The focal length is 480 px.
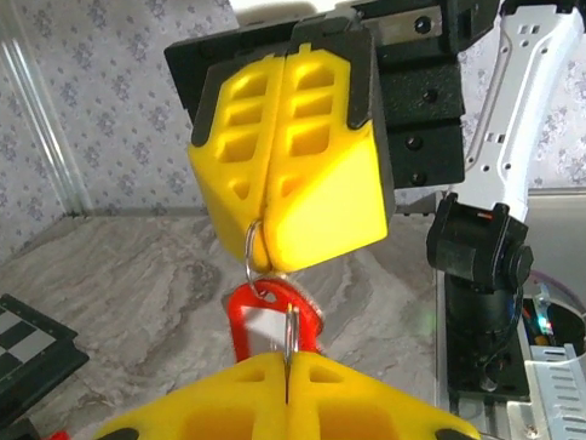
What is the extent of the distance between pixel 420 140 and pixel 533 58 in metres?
0.32

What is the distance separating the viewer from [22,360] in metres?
0.52

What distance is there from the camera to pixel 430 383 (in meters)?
0.47

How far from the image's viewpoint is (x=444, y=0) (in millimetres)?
152

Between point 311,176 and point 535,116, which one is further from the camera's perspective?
point 535,116

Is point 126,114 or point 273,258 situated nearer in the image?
point 273,258

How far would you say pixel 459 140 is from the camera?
16.8cm

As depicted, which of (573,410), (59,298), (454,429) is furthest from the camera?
(59,298)

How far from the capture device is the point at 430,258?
0.47 m

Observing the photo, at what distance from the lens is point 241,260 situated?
12.1 cm

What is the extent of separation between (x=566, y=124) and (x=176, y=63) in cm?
69.4

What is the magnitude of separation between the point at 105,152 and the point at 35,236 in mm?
214

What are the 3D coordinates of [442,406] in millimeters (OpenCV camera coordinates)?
(137, 171, 445)

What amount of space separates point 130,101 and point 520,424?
2.527 ft

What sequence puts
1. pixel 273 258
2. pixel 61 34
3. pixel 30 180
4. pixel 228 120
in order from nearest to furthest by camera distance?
pixel 273 258 < pixel 228 120 < pixel 61 34 < pixel 30 180

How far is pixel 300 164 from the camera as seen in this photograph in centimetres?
11.3

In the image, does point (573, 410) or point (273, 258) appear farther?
point (573, 410)

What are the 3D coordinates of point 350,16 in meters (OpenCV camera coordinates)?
(0.018, -0.064, 0.148)

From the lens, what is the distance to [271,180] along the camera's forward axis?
0.11 metres

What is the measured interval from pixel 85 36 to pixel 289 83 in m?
0.82

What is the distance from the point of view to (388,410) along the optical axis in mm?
70

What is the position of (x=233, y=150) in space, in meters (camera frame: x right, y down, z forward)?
(-0.016, -0.018, 0.126)

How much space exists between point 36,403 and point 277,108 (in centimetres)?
53.3
